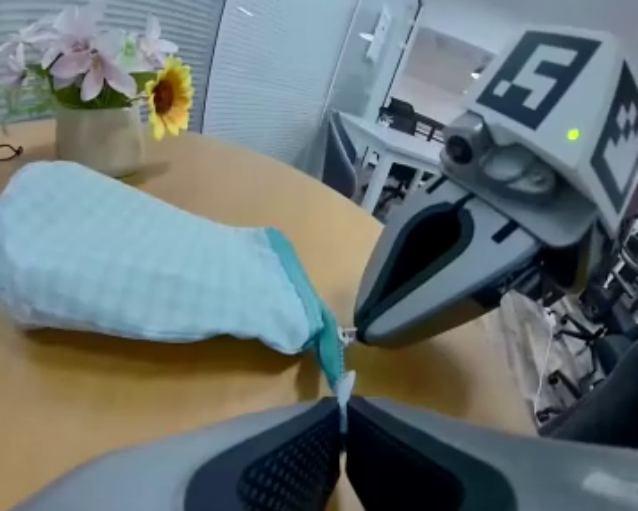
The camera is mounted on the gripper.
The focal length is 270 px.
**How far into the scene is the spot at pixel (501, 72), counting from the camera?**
About 11.2 cm from the camera.

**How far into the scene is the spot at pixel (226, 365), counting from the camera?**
About 14.1 cm from the camera.

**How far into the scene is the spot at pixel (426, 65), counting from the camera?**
About 363.9 cm from the camera.

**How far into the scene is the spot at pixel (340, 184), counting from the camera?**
About 81.5 cm from the camera.

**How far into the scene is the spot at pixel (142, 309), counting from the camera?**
About 11.5 cm from the camera.

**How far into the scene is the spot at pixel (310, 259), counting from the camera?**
About 24.8 cm from the camera.

